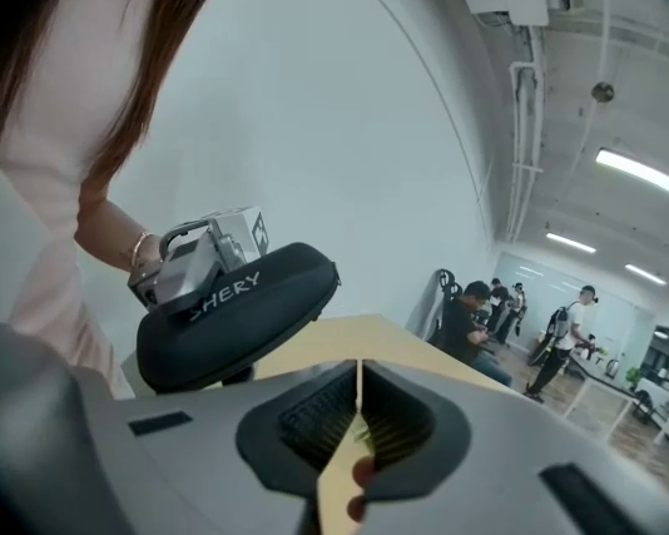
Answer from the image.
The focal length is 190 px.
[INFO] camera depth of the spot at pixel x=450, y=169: 115cm
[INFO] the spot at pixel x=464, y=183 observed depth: 138cm
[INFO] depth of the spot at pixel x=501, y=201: 279cm
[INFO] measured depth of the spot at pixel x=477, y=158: 145cm
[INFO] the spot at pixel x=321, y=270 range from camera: 11cm
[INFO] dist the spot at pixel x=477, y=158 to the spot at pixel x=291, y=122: 200cm
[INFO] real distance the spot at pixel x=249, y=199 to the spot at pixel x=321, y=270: 49cm
